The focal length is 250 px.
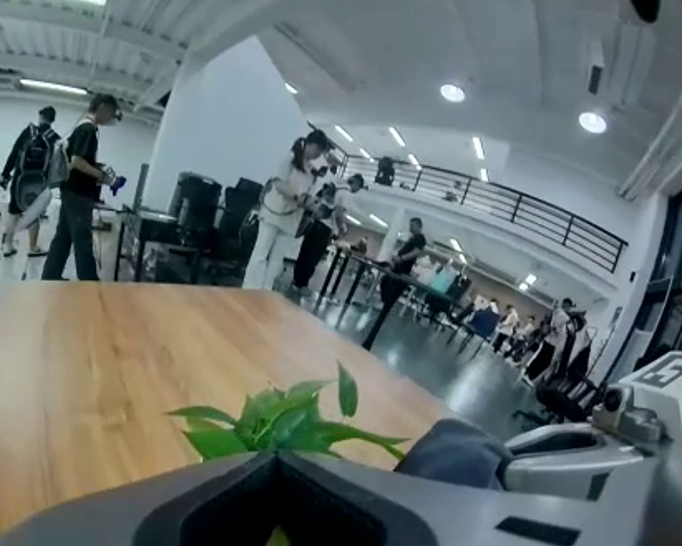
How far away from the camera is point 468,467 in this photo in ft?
0.485

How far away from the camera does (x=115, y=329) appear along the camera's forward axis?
0.389 meters

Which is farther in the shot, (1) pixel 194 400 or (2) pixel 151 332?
(2) pixel 151 332

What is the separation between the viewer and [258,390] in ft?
1.399

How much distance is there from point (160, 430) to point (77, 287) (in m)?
0.569

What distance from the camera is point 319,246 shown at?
11.139ft

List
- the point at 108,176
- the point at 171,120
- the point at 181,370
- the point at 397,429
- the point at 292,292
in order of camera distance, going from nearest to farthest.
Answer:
the point at 181,370
the point at 397,429
the point at 108,176
the point at 171,120
the point at 292,292

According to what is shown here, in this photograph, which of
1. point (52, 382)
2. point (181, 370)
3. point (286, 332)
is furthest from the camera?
point (286, 332)

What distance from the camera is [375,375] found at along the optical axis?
71.4 centimetres

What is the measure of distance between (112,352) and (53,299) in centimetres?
29.8

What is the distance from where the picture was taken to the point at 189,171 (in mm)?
2860

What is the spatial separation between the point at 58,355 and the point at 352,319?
3.165 m

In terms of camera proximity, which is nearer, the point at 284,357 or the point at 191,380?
the point at 191,380

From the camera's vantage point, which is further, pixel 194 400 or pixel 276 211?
pixel 276 211

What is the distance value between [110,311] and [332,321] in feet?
8.616

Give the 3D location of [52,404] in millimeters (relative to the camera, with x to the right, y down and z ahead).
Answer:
(-392, 163, 166)

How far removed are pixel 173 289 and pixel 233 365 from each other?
43.8 cm

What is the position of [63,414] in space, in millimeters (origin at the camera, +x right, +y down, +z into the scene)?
(-365, 174, 167)

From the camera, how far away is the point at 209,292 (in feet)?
2.675

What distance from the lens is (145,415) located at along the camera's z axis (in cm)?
24.6

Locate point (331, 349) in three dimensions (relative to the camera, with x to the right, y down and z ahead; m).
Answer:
(-0.026, 0.238, 0.768)

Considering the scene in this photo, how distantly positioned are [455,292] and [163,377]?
1499mm

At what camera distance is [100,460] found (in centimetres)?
14.9
